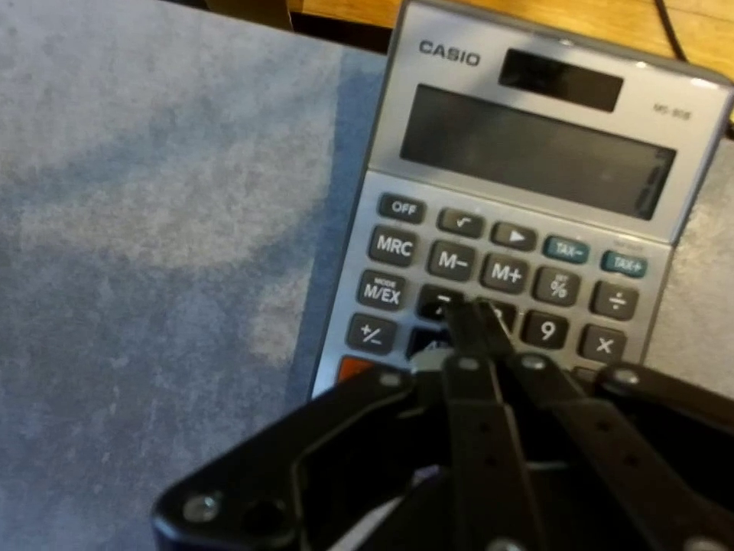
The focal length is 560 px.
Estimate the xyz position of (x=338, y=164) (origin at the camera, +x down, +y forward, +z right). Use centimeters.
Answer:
(-3.7, 19.0, -1.0)

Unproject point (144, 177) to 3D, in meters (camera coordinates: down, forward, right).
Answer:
(-0.032, 0.187, -0.074)

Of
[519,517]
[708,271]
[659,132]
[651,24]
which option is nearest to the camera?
[519,517]

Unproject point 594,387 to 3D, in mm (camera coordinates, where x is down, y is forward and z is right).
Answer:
(25, 123, 50)

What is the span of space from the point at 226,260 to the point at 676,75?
0.15 m

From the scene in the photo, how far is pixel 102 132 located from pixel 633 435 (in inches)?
6.99

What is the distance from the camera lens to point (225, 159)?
0.19 meters

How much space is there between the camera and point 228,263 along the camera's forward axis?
0.19 meters

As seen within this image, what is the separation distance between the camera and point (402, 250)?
17.4cm

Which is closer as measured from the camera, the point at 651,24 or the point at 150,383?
the point at 150,383

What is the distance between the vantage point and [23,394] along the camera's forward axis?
0.19 meters

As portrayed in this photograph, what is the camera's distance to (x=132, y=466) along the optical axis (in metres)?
0.19

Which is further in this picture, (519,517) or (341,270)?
(341,270)

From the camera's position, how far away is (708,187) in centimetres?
19.6

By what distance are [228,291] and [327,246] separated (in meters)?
0.04

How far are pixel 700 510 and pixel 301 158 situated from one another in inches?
5.91

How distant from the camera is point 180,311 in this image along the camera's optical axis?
18.8 cm

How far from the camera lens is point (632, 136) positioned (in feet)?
0.57

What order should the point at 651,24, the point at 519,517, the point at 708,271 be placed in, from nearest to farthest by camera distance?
the point at 519,517 → the point at 708,271 → the point at 651,24

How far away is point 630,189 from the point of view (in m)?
0.18

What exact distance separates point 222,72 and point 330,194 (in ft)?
0.18
